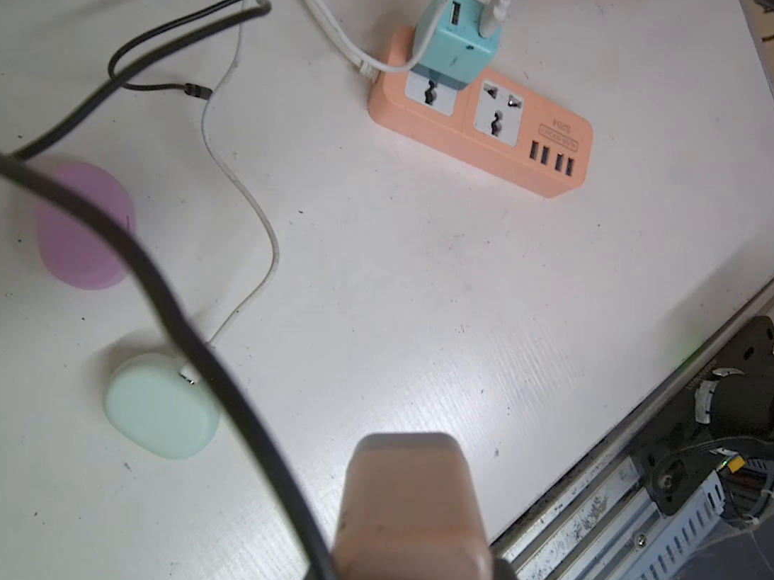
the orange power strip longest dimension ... 15.5 centimeters
